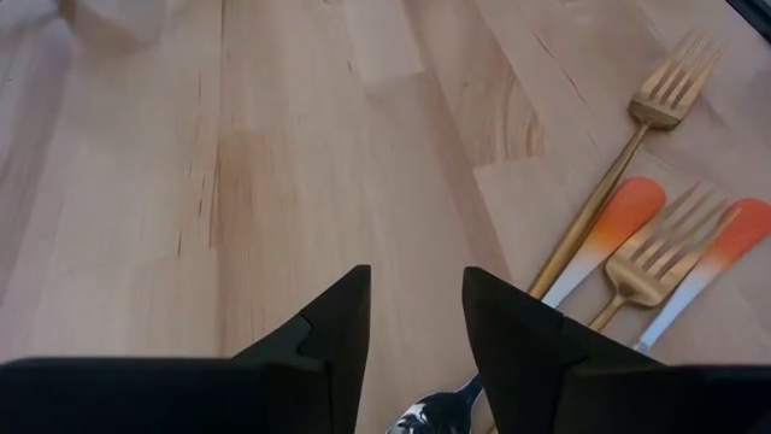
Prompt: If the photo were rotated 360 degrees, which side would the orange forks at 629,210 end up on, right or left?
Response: right

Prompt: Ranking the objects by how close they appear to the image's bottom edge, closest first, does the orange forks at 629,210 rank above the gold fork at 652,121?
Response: yes

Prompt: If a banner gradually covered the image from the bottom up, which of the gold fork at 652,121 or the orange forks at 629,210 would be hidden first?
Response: the orange forks

